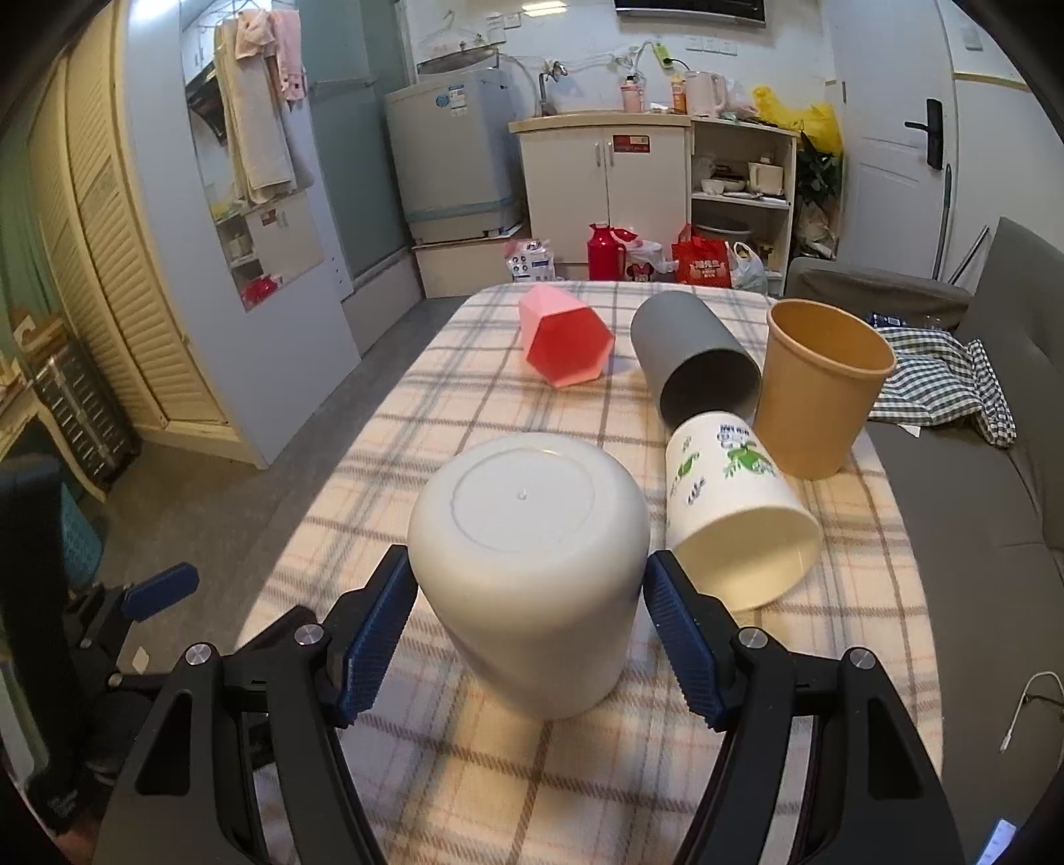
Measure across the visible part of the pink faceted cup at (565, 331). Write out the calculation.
Real size ≈ 6.2 cm
Edge pixels: (531, 366), (590, 307)
Apparent size = √((590 - 531)² + (366 - 307)²) = 83 px
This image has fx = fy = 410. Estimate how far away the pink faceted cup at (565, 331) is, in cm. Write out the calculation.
Depth = focal length × real size / apparent size = 410 × 6.2 / 83 = 30.6 cm
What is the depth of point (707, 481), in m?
0.157
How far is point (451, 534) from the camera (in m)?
0.100
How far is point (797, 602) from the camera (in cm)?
16.6
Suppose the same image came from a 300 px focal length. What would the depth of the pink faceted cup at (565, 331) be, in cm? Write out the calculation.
Depth = focal length × real size / apparent size = 300 × 6.2 / 83 = 22.4 cm
